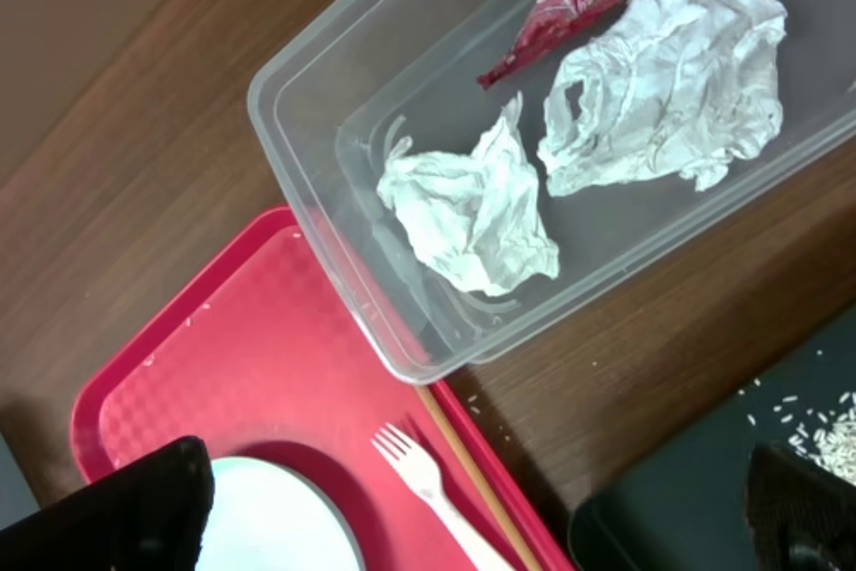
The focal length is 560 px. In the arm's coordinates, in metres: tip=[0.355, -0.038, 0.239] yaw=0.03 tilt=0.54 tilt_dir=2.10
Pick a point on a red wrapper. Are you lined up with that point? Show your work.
Red wrapper: at (571, 5)
Spot straight below the gripper: (595, 336)
Error right in the picture ≈ -0.010 m
Error up in the picture ≈ 0.190 m
Picture right, in the arm's axes = (cos(yaw), sin(yaw)) = (cos(0.03), sin(0.03)) = (1.000, 0.030)
Picture up, in the arm's axes = (-sin(yaw), cos(yaw)) = (-0.030, 1.000)
Move = error right × picture right + error up × picture up = -0.010 × (1.000, 0.030) + 0.190 × (-0.030, 1.000) = (-0.016, 0.190) m
New position = tip + move = (0.355, -0.038) + (-0.016, 0.190) = (0.339, 0.152) m
Distance to move = √((-0.016)² + 0.190²) = 0.191 m
Lined up (within 0.02 m)? 0.191 ≥ 0.02, so no
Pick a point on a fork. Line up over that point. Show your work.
Fork: at (407, 457)
Spot straight below the gripper: (595, 336)
Error right in the picture ≈ -0.120 m
Error up in the picture ≈ -0.081 m
Picture right, in the arm's axes = (cos(yaw), sin(yaw)) = (cos(0.03), sin(0.03)) = (1.000, 0.030)
Picture up, in the arm's axes = (-sin(yaw), cos(yaw)) = (-0.030, 1.000)
Move = error right × picture right + error up × picture up = -0.120 × (1.000, 0.030) + (-0.081) × (-0.030, 1.000) = (-0.118, -0.085) m
New position = tip + move = (0.355, -0.038) + (-0.118, -0.085) = (0.237, -0.123) m
Distance to move = √((-0.118)² + (-0.085)²) = 0.145 m
Lined up before the move (within 0.02 m)? 0.145 ≥ 0.02, so no
